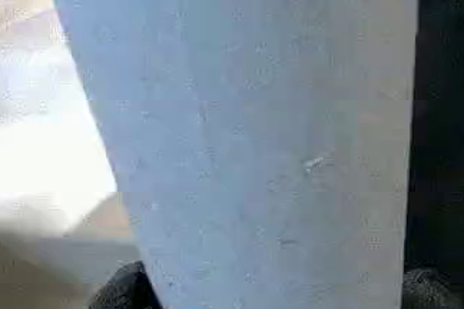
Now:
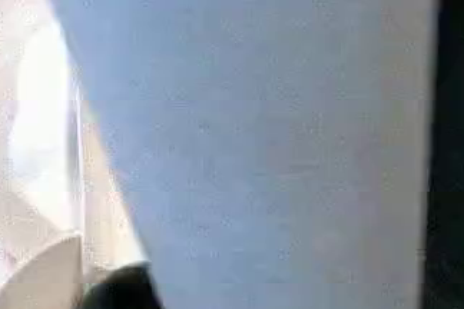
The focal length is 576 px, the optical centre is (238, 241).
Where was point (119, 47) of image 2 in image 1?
moved
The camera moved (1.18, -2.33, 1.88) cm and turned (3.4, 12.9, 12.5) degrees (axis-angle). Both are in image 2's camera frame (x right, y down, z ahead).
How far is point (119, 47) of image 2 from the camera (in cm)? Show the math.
Same point in image 1: it moved, so can't triangulate
Depth by eye ≈ 6.1 cm
